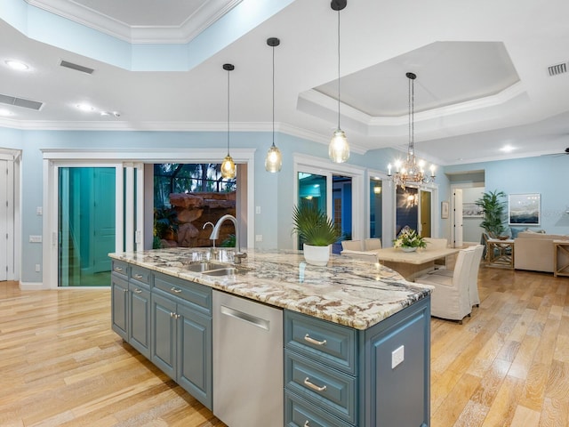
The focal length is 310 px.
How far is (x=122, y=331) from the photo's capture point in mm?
2881

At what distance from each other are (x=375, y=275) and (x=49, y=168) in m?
5.34

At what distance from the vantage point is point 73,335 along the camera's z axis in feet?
10.6

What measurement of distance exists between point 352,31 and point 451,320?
11.0ft

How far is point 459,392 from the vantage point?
2.24 metres

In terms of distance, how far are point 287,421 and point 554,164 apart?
9526 mm

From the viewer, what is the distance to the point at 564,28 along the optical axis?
2.30 meters

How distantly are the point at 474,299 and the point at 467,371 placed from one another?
1.88 m

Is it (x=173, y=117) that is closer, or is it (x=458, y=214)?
(x=173, y=117)

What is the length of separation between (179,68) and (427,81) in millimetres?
2947

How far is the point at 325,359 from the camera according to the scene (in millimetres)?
1305

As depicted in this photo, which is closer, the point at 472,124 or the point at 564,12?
the point at 564,12

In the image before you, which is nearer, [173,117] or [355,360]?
[355,360]

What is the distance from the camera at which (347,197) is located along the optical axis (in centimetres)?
641

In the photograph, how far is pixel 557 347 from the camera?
9.74 feet

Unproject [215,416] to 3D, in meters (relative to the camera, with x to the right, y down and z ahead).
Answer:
(-0.43, 1.27, 1.93)

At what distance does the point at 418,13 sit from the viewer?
2.11 meters

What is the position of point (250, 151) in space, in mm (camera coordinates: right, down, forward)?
(-534, -965, 4801)

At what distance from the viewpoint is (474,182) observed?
32.9 feet

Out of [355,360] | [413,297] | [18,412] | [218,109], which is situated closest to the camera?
[355,360]

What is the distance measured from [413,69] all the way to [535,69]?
113 cm

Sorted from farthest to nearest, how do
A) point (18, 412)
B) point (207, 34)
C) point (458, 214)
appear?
1. point (458, 214)
2. point (207, 34)
3. point (18, 412)

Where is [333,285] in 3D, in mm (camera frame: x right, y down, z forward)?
(287, 417, 1791)
